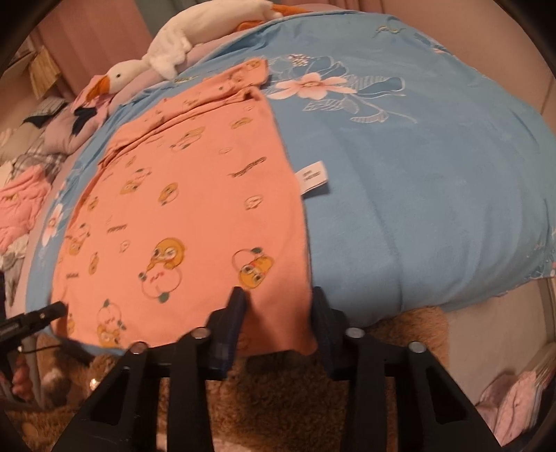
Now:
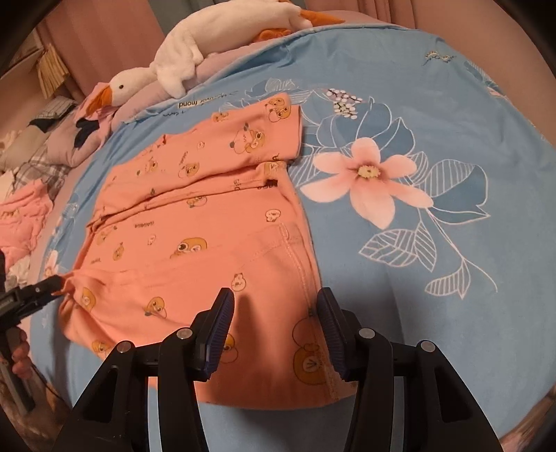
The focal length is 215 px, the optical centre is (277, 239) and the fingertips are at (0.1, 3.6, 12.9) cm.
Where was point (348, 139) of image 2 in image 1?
[299, 75]
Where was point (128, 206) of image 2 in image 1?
[140, 135]
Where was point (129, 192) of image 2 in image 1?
[140, 127]
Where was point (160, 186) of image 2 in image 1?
[169, 113]
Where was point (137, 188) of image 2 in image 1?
[147, 122]
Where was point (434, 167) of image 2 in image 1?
[359, 79]
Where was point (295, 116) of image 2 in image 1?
[263, 64]
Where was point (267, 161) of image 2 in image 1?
[245, 87]
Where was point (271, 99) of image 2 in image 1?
[247, 61]
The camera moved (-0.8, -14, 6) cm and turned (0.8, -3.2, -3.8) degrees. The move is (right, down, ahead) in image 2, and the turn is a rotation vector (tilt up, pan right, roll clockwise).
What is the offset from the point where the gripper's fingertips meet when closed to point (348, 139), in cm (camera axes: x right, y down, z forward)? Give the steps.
Match in image 1: (299, 75)
Lens distortion: too large to triangulate
Estimated depth ≈ 19.6 cm
Right of the camera ≈ 7.3 cm
Down from the camera ≈ -10.3 cm
Offset = (right, down, depth) - fingertips = (7.3, -10.3, 19.6) - (0.1, 3.6, 12.9) = (7.2, -13.9, 6.7) cm
Is that point where the fingertips would close? no
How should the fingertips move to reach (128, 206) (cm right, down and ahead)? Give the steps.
Match in image 1: (140, 135)
Lens distortion: too large to triangulate
Estimated depth ≈ 22.7 cm
Right of the camera ≈ -19.2 cm
Down from the camera ≈ -4.3 cm
Offset = (right, down, depth) - fingertips = (-19.2, -4.3, 22.7) - (0.1, 3.6, 12.9) = (-19.3, -7.9, 9.8) cm
Is that point where the fingertips would close? no
